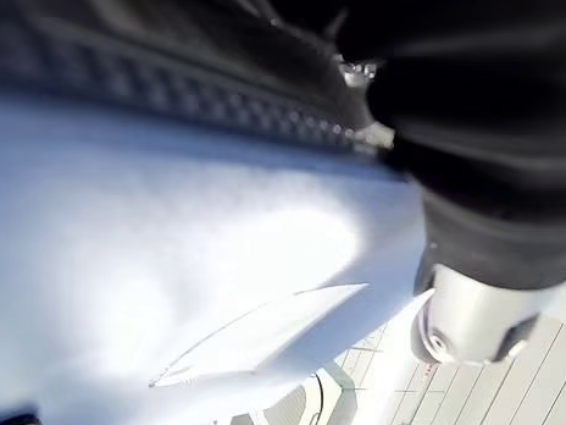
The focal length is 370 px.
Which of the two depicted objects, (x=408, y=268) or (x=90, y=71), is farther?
(x=408, y=268)

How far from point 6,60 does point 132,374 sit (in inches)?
4.41

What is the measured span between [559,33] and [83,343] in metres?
0.088

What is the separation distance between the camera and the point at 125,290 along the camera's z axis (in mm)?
62

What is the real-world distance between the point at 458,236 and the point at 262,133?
0.051 meters

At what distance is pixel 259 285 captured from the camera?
7.7 centimetres

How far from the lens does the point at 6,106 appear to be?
0.038m

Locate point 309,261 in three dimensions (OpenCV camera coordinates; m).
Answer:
(0.006, 0.011, 0.078)

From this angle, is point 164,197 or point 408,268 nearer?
point 164,197

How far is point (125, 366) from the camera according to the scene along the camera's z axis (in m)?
0.103

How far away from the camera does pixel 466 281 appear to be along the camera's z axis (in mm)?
95

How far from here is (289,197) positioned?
0.201 feet

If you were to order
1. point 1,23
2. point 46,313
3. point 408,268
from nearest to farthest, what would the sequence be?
point 1,23 → point 46,313 → point 408,268

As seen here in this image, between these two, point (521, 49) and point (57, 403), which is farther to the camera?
point (57, 403)

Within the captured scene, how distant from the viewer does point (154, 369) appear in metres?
0.122

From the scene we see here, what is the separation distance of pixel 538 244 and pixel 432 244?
21mm

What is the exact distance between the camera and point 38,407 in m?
0.110

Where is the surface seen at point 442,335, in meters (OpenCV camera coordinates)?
(0.052, 0.040, 0.117)

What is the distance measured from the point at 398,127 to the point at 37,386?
10.1cm

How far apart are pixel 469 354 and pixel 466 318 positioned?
2.2 cm

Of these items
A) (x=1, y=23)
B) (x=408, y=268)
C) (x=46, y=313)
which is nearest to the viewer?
(x=1, y=23)

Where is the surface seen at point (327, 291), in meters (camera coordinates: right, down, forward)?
(0.011, 0.020, 0.091)

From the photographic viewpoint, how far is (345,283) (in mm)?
91
